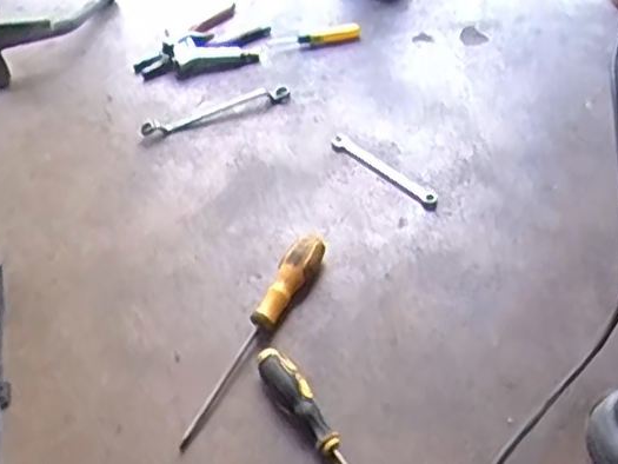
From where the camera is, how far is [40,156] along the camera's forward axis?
3.031 feet

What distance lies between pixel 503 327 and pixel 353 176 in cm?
27.1

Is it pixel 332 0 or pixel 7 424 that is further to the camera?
pixel 332 0

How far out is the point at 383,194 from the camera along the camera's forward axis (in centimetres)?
84.5

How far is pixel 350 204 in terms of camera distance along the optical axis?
836 millimetres

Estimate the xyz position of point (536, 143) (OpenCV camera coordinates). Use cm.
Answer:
(29.0, -11.3, 90.4)

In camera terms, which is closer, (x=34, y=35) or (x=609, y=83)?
(x=609, y=83)

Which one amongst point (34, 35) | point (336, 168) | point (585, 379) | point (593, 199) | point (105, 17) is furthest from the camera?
point (105, 17)

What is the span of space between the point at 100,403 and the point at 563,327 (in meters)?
0.45

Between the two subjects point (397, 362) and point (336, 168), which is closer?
point (397, 362)

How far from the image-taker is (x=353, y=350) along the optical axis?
0.69 m

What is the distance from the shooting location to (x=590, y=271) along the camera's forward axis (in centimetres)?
72.6

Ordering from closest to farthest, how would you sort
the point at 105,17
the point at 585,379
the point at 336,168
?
1. the point at 585,379
2. the point at 336,168
3. the point at 105,17

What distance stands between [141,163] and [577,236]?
1.711 feet

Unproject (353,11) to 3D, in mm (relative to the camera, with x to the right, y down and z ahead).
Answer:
(72, -356, 1156)

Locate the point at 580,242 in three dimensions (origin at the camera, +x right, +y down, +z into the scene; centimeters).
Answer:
(28.5, 1.1, 74.2)

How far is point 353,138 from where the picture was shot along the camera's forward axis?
3.006 ft

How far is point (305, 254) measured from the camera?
740mm

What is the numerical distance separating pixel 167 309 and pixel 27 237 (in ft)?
0.69

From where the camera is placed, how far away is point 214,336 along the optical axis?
714mm

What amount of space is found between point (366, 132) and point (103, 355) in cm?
42.7

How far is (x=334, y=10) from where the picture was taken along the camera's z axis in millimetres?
1160

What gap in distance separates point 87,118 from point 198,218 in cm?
26.9
